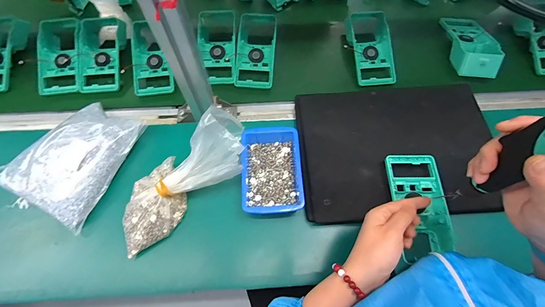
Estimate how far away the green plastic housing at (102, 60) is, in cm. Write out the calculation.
Edge pixels: (102, 17), (102, 92)
True size ~ 16.2 cm
Size in the image = 92 - 17 = 75 px
Focal length ~ 270 px
Depth = focal length * true size / size in the image = 270 * 16.2 / 75 = 58.3 cm
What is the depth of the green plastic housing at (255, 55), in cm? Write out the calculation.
Edge pixels: (258, 13), (252, 88)
True size ~ 16.6 cm
Size in the image = sqrt((258 - 252)**2 + (88 - 13)**2) = 75 px
Depth = focal length * true size / size in the image = 270 * 16.6 / 75 = 59.8 cm
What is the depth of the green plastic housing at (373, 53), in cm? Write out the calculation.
Edge pixels: (363, 12), (373, 85)
True size ~ 16.7 cm
Size in the image = sqrt((373 - 363)**2 + (85 - 12)**2) = 74 px
Depth = focal length * true size / size in the image = 270 * 16.7 / 74 = 60.9 cm
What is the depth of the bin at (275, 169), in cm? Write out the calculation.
Edge pixels: (272, 127), (272, 214)
True size ~ 15.2 cm
Size in the image = 214 - 127 = 87 px
Depth = focal length * true size / size in the image = 270 * 15.2 / 87 = 47.2 cm
